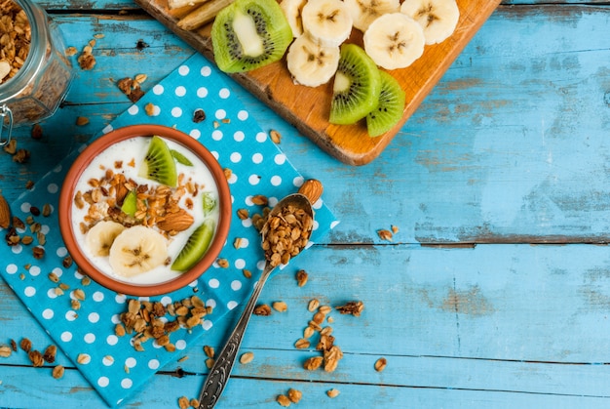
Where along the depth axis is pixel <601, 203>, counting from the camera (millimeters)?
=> 658 millimeters
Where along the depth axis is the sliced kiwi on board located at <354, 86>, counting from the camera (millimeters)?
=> 613 millimeters
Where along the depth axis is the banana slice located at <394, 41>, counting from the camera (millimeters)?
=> 610 millimeters
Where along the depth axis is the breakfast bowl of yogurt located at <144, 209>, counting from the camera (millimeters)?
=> 586 millimeters
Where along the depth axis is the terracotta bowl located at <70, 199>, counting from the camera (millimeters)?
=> 578 millimeters
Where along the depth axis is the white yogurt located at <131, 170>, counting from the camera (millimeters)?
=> 590 millimeters
